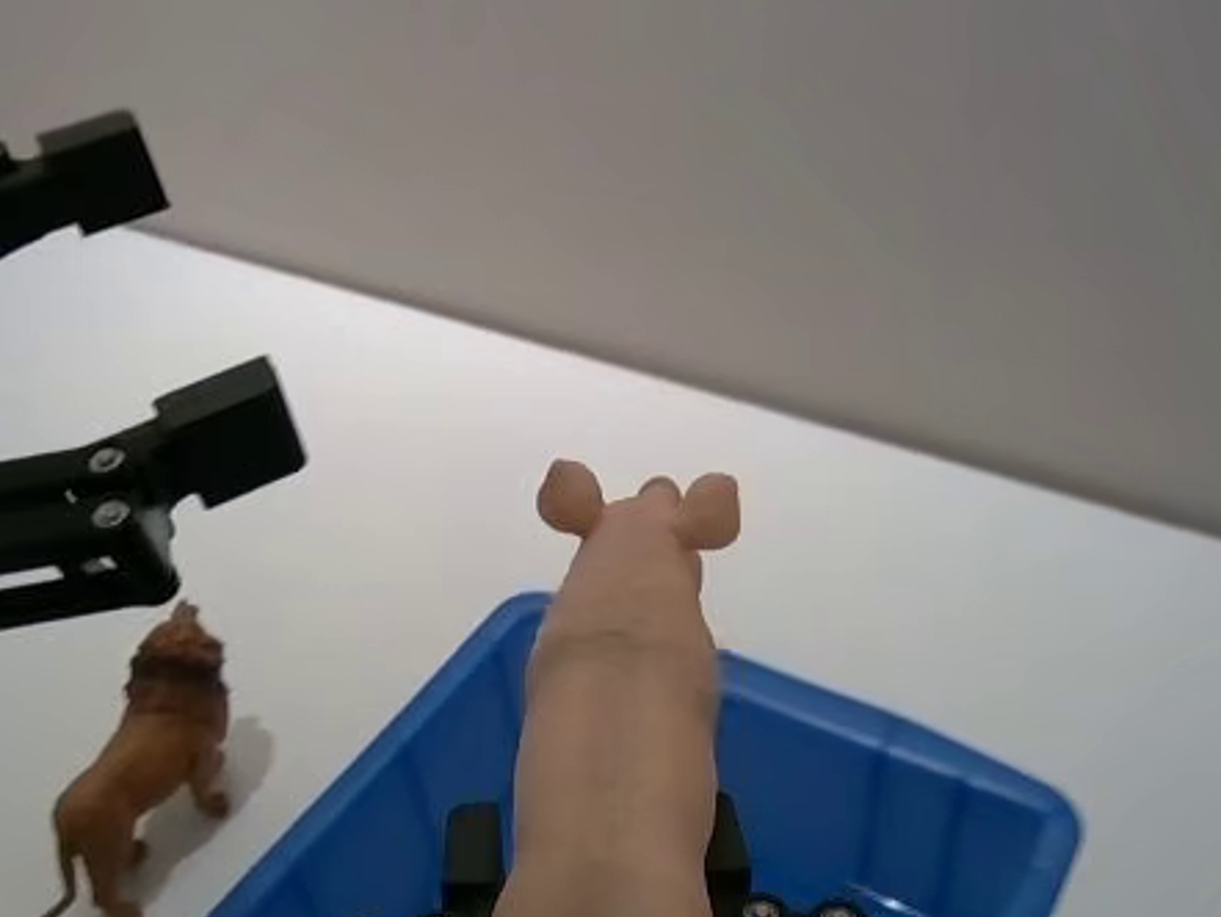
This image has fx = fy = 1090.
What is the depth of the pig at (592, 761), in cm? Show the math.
Physical size ~ 2.9 cm
Opposite edges: (519, 757), (717, 768)
Apparent size = sqrt((717 - 519)**2 + (768 - 757)**2) = 198 px
Depth = focal length * physical size / apparent size = 1090 * 2.9 / 198 = 16.0 cm
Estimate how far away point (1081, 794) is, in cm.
36.2
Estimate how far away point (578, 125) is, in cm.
52.4
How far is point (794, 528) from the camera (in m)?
0.47
